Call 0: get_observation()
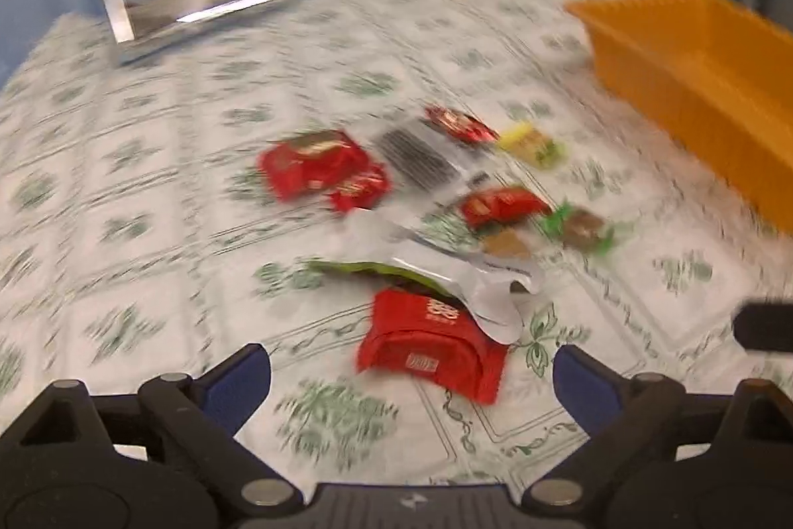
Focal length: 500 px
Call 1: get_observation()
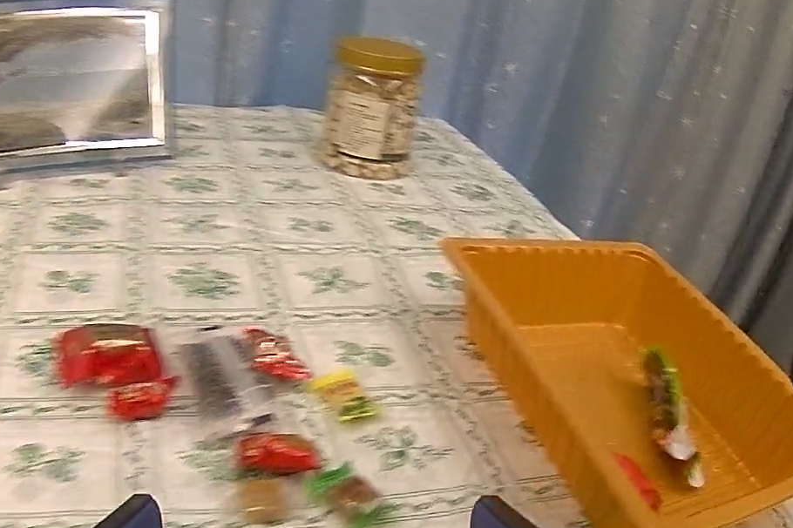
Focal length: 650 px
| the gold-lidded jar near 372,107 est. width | 3.8 inches |
